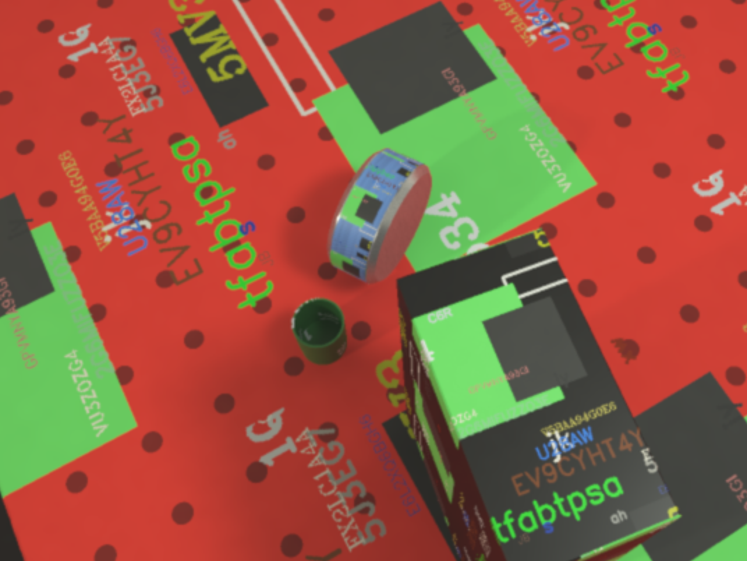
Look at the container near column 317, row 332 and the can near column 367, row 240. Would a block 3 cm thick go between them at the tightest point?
no

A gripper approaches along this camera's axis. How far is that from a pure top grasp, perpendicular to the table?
~23 deg

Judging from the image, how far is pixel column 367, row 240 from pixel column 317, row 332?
~8 cm

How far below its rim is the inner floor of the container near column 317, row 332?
~3 cm

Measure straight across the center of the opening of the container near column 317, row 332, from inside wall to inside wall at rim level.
~3 cm

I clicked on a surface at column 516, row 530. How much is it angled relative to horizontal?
~0 deg

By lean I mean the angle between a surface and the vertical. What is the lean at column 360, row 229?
~50 deg

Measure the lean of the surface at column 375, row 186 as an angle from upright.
~88 deg

